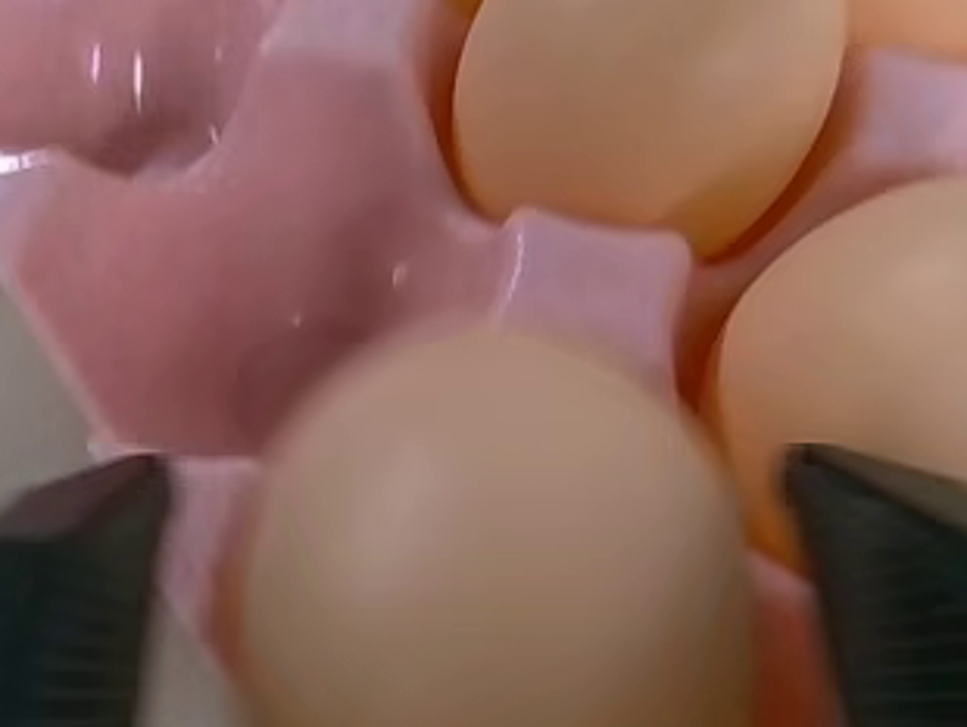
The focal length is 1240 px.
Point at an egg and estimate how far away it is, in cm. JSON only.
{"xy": [494, 619], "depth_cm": 8.1}
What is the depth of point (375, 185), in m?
0.122
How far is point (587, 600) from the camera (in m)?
0.083
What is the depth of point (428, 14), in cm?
12.5
